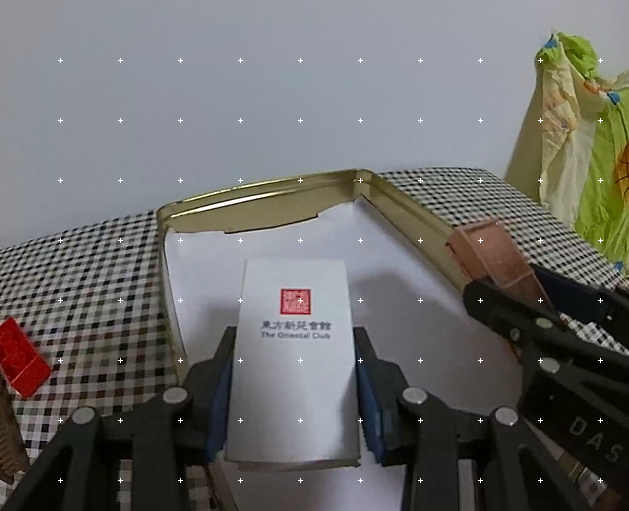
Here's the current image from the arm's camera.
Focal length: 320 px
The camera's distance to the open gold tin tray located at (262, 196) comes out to 27cm.
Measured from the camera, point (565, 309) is 13cm away.
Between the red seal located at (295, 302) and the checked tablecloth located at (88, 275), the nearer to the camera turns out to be the red seal.
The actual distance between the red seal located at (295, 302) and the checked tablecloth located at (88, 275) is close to 23cm.
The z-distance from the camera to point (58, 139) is 24cm.
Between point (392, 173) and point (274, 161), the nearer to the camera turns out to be point (274, 161).
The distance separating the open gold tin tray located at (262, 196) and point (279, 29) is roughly 18cm.
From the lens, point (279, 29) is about 27cm away.
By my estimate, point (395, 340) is 20cm from the camera.
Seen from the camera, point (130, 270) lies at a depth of 25cm.
